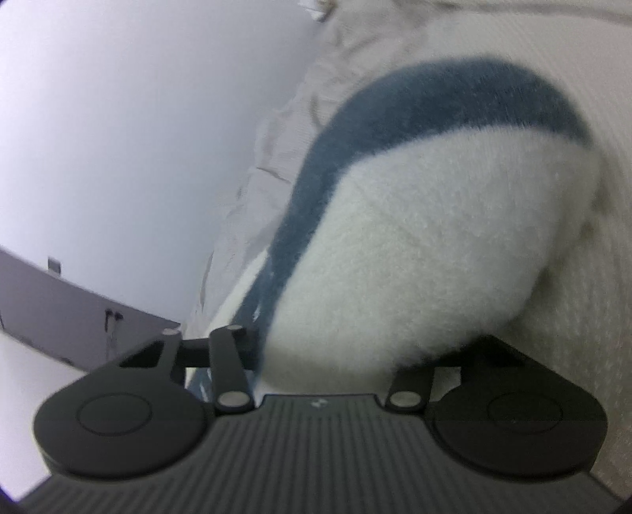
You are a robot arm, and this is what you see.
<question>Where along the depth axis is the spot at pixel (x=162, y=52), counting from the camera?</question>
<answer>Close to 77.0 cm.</answer>
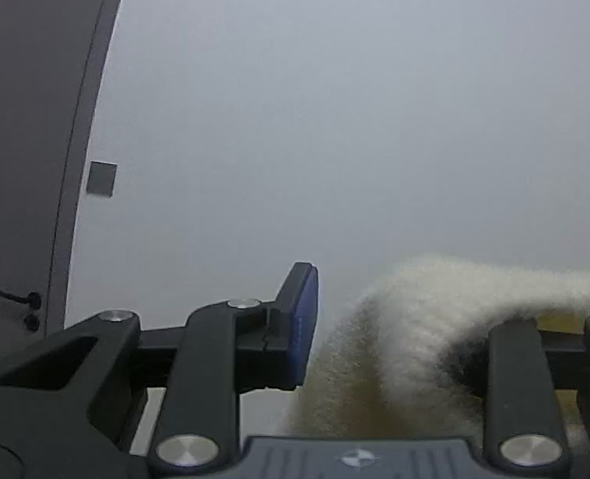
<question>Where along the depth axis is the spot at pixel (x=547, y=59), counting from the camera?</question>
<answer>Close to 140.7 cm.</answer>
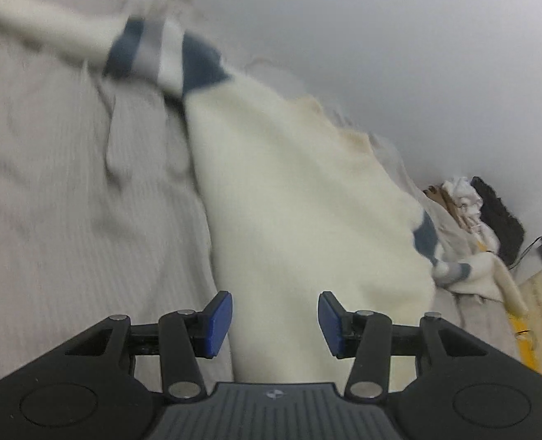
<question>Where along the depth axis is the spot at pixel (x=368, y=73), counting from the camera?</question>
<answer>Close to 118.7 cm.</answer>
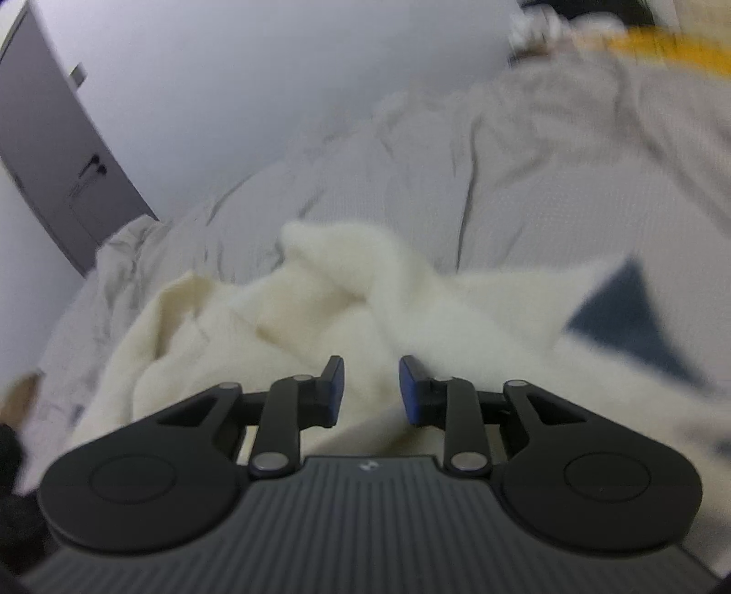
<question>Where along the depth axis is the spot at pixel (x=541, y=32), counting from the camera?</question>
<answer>Close to 65.0 cm.</answer>
